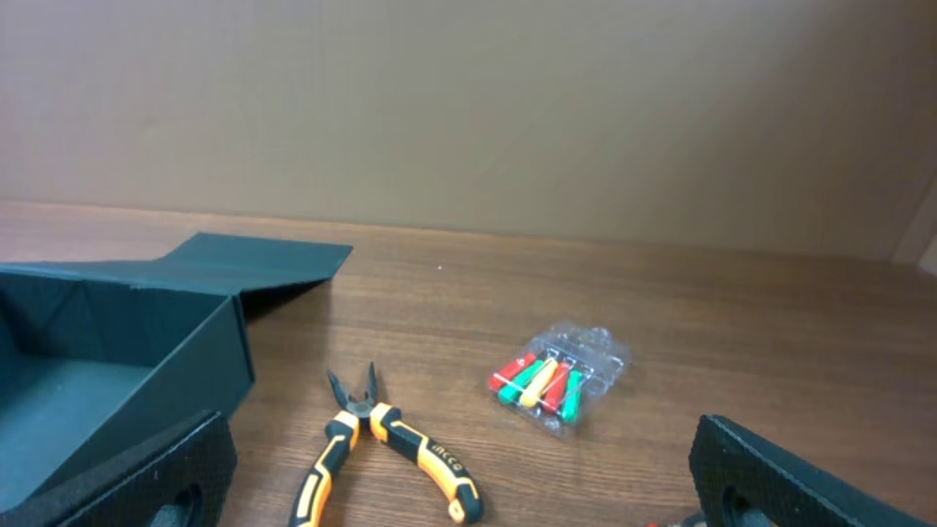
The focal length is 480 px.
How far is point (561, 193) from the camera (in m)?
0.608
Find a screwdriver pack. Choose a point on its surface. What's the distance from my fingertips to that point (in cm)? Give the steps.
Where the fingertips would meet: at (463, 436), depth ~ 9.5 cm
Screwdriver pack: at (558, 378), depth ~ 36.0 cm
Forward = object depth - fingertip depth = 36.0 - 9.5 = 26.5 cm
Right of the fingertips ~ 7.2 cm
Down from the fingertips ~ 5.3 cm
Distance = sqrt(forward**2 + right**2 + down**2) = sqrt(26.5**2 + 7.2**2 + 5.3**2) = 28.0 cm
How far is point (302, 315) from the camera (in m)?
0.447
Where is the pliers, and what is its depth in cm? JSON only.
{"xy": [366, 415], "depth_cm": 32.0}
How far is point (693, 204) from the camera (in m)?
0.603
